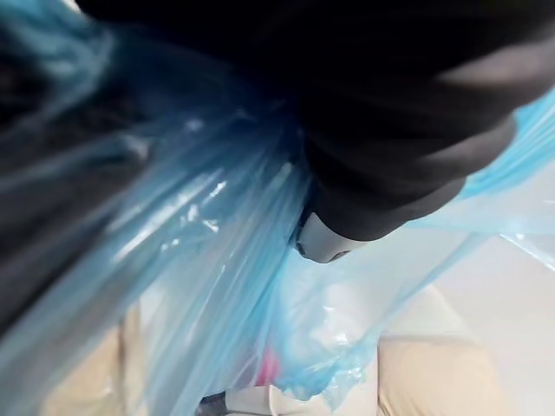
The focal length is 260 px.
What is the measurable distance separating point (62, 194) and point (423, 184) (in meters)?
0.105

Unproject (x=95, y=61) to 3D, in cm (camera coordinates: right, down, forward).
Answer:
(-6.5, -5.3, 9.0)

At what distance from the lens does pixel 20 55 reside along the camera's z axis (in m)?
0.082

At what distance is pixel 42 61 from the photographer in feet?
0.280

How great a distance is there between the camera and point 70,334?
86 mm

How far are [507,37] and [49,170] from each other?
0.116 meters

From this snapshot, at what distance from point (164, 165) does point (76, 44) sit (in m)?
0.048

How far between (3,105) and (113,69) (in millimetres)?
34

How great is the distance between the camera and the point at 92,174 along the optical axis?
3.43 inches

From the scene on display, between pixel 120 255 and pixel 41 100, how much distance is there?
0.057m

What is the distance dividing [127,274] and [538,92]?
117 millimetres

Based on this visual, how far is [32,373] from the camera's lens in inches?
3.16

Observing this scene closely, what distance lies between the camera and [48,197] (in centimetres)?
8.2

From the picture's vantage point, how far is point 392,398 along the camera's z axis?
788 millimetres

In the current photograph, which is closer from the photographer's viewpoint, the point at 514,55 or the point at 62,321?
the point at 514,55

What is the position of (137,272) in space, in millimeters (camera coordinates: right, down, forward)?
(-53, 20, 94)

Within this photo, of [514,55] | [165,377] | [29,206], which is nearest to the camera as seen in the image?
[514,55]

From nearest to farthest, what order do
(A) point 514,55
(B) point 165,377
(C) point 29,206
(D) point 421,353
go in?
(A) point 514,55 → (C) point 29,206 → (B) point 165,377 → (D) point 421,353

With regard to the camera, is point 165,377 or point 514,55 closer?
point 514,55

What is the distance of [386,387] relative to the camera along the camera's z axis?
817 mm

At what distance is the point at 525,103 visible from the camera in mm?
45

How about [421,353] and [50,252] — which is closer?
[50,252]

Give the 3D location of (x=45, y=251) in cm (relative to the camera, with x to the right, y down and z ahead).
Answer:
(-7.2, 1.1, 7.9)
